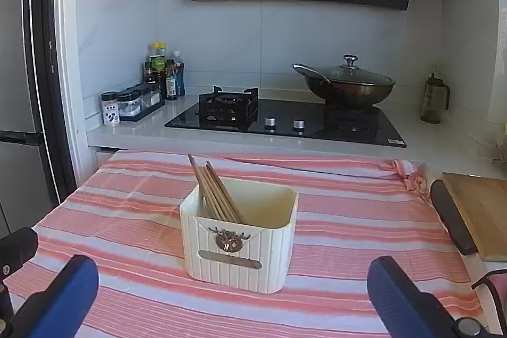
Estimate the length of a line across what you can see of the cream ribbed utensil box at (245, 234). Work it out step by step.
True size ≈ 16.0 cm
Endpoints: (181, 226), (292, 241)
Size in the image = √((292 - 181)² + (241 - 226)²) = 112 px
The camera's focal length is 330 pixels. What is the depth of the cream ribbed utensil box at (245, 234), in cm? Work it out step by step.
Distance from the camera = focal length × true size / size in the image = 330 × 16.0 / 112 = 47.1 cm
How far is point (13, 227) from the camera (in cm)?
127.8
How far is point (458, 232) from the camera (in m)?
0.502
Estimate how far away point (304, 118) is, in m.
1.115
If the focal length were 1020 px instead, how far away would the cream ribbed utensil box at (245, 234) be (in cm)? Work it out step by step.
Distance from the camera = focal length × true size / size in the image = 1020 × 16.0 / 112 = 145.7 cm
